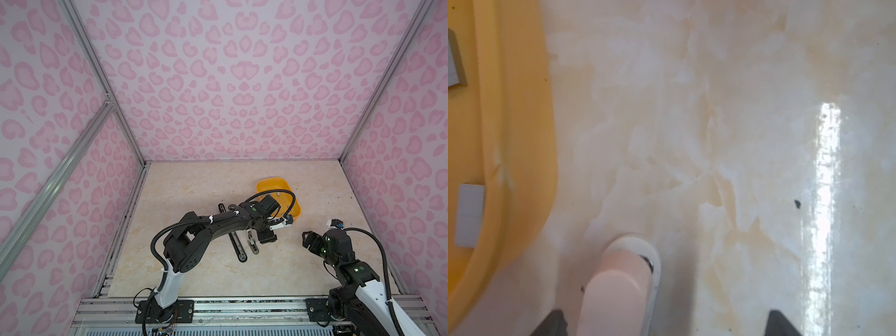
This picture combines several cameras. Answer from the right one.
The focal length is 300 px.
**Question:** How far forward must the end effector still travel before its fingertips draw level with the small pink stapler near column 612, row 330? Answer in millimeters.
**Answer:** 7

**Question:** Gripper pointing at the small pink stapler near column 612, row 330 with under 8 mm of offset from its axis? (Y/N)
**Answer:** N

